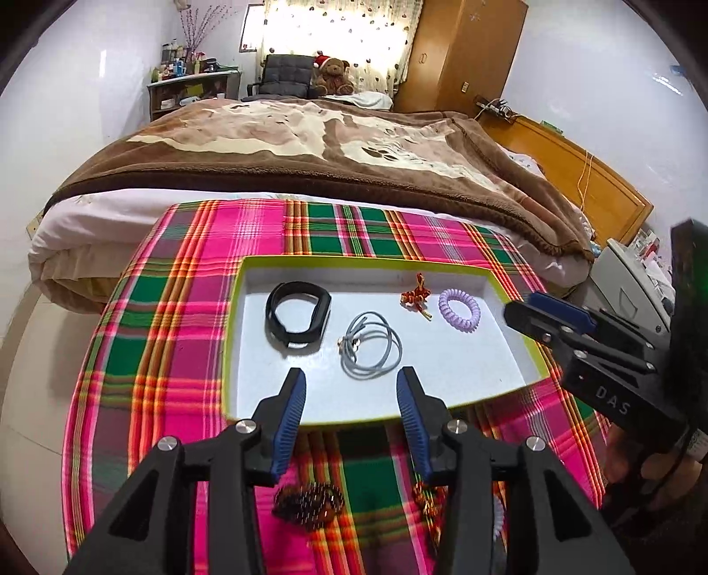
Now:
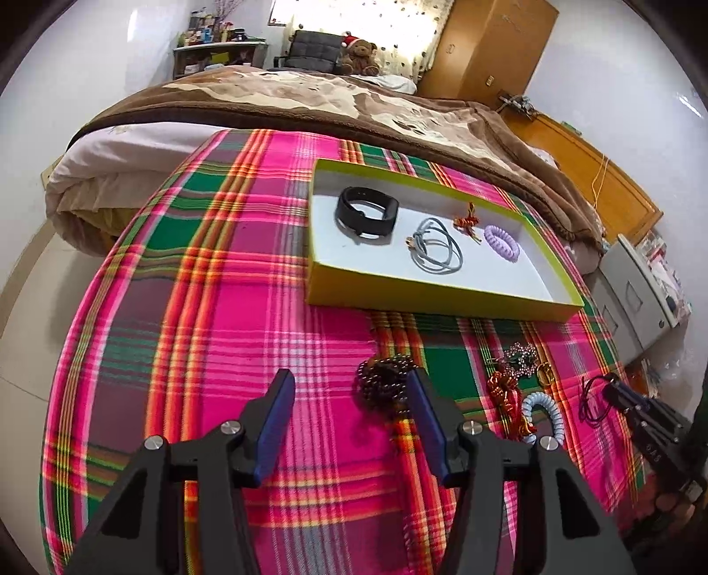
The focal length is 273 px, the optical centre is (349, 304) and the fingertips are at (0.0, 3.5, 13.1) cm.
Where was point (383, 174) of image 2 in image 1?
[316, 260]
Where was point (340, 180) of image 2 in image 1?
[271, 277]
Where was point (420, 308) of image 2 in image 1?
[340, 428]
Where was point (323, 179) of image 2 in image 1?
[254, 278]
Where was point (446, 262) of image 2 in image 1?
[380, 363]
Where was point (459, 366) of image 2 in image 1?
[381, 479]
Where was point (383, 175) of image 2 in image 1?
[316, 262]
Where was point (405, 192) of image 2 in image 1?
[344, 274]
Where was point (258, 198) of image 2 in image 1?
[194, 308]
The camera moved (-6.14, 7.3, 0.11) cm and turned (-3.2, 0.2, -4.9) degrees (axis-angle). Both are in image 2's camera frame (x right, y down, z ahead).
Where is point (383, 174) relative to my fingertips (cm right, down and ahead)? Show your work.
Same point in image 1: (316, 260)
Lens distortion: too large to triangulate
Depth ~ 24.9 cm
Right of the camera ~ 3.4 cm
Down from the camera ~ -13.0 cm
From the fingertips = (right, down, depth) - fingertips = (3.4, -13.0, 24.9) - (0.0, 3.5, 13.1) = (3.4, -16.5, 11.8) cm
Would closing now pinch that exact spot? no
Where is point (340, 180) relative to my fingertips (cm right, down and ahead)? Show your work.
Same point in image 1: (271, 277)
Lens distortion: too large to triangulate
Depth ~ 24.5 cm
Right of the camera ~ -0.9 cm
Down from the camera ~ -12.0 cm
From the fingertips = (right, down, depth) - fingertips = (-0.9, -12.0, 24.5) - (0.0, 3.5, 13.1) = (-0.9, -15.5, 11.4) cm
Would closing now pinch that exact spot? no
